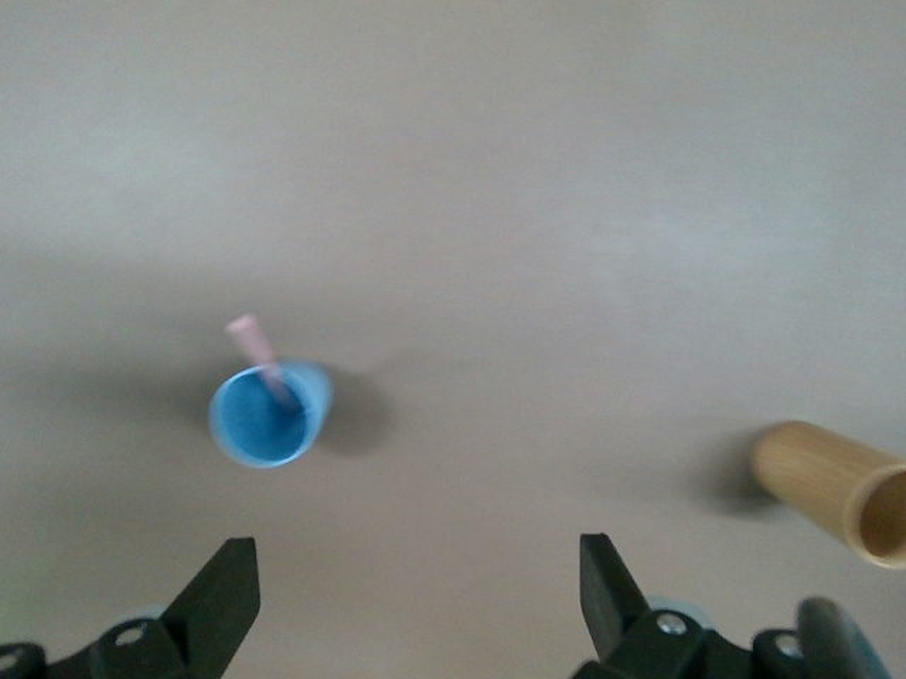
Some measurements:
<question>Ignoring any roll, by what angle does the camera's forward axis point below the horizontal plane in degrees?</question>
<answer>82</answer>
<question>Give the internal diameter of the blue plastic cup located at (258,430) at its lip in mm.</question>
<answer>72</answer>
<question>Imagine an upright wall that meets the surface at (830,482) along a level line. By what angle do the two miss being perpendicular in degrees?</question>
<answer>89</answer>
